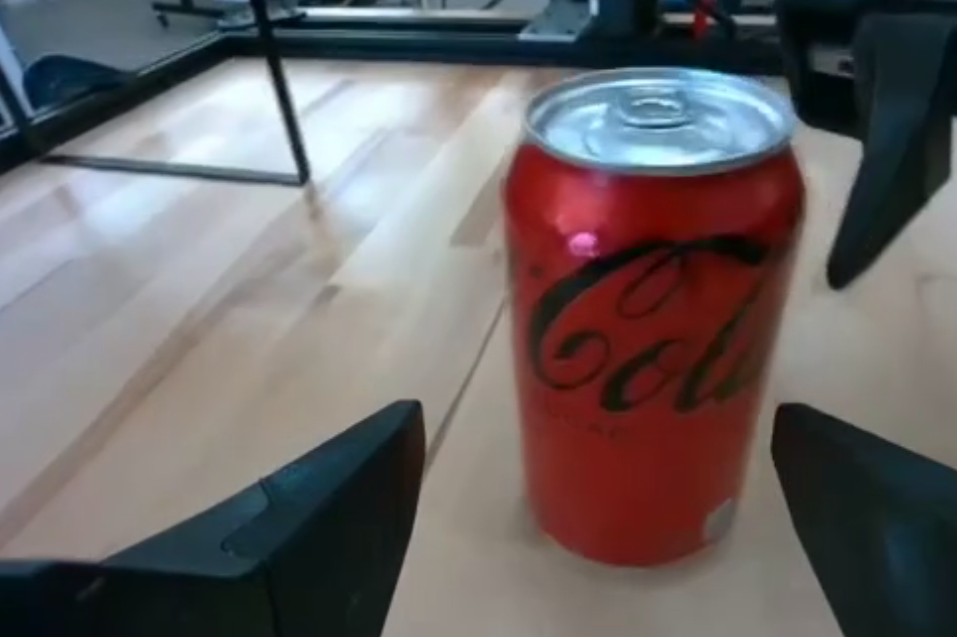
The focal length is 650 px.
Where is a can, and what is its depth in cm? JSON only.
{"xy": [652, 181], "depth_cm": 11.7}
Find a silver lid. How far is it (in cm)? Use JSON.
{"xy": [644, 122], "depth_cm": 12.8}
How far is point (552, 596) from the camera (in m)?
0.178
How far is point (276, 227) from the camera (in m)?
0.347
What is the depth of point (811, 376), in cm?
24.2
